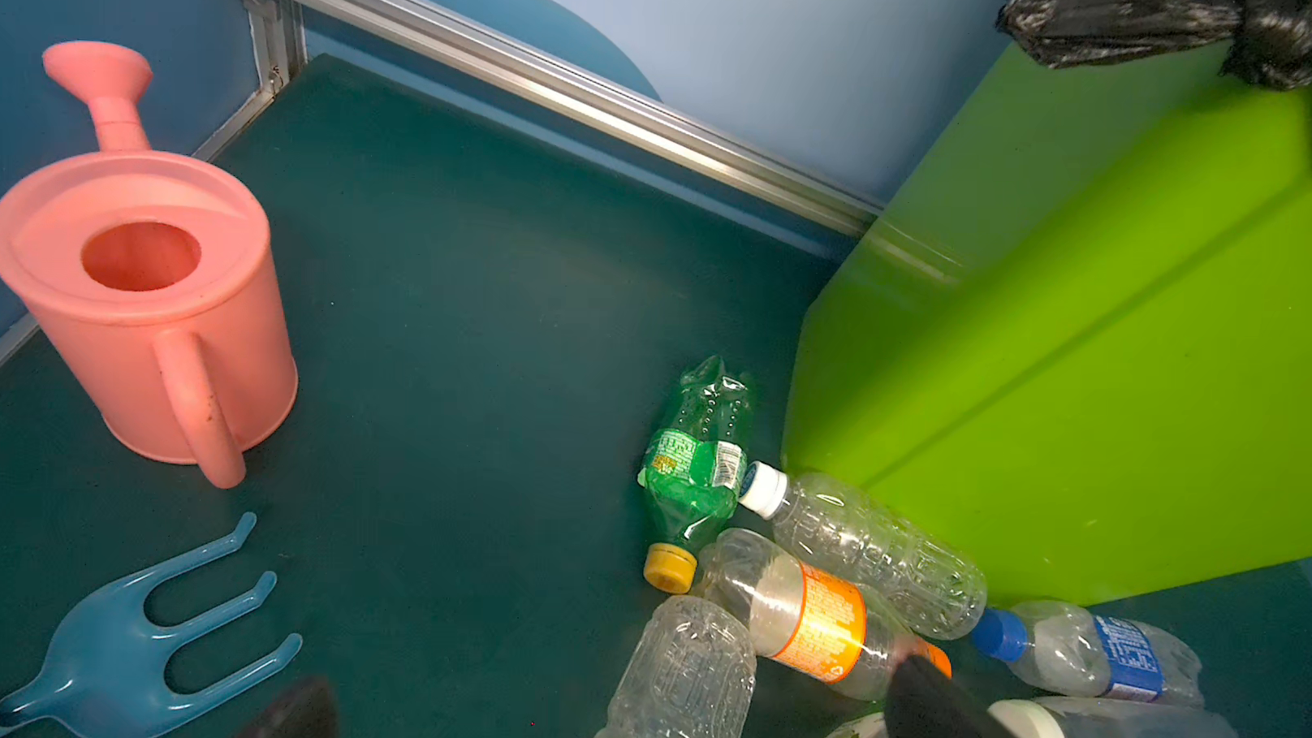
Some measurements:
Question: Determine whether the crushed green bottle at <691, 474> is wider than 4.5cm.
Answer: yes

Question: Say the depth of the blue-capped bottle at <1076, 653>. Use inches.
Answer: 14.3in

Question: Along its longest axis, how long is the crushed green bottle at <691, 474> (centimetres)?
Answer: 14.0cm

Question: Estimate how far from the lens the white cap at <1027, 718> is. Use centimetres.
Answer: 32.1cm

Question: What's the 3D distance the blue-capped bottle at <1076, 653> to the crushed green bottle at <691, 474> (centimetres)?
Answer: 28.2cm

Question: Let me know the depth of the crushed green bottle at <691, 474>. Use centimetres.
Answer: 35.6cm

